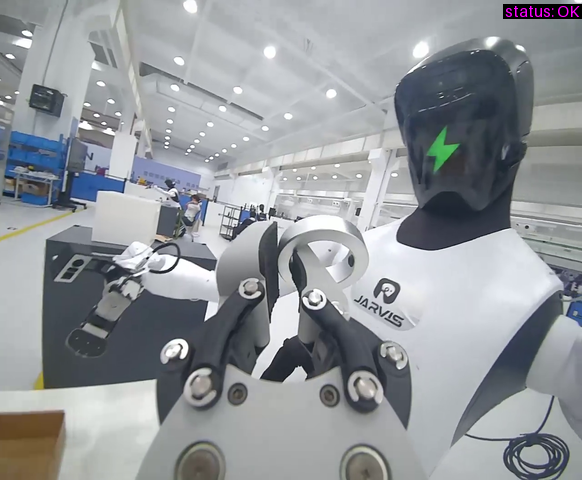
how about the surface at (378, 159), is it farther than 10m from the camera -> No
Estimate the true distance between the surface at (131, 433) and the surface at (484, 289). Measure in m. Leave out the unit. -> 0.71
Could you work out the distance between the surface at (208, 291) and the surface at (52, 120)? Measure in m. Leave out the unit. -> 7.00
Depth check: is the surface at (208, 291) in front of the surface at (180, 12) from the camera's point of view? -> Yes
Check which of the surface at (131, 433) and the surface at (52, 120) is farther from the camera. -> surface at (52, 120)
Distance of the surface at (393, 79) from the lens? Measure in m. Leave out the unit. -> 4.37
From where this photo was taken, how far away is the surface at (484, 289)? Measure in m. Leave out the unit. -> 0.24
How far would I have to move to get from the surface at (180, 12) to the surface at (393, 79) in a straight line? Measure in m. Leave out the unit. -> 4.54
